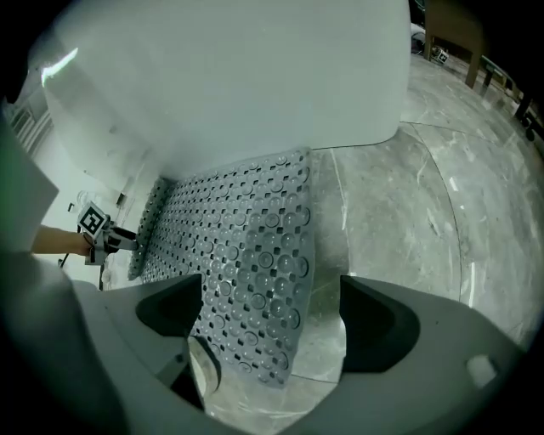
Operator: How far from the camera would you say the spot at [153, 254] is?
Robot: About 272 millimeters.
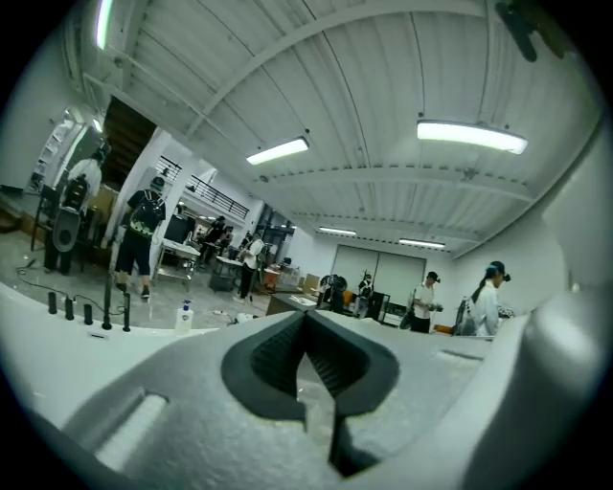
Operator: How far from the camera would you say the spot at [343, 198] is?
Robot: About 3109 millimeters.
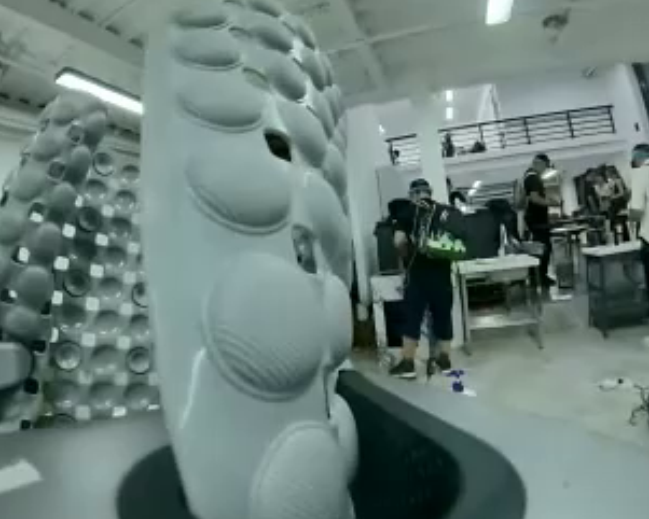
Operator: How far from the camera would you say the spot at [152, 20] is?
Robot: About 1879 millimeters.
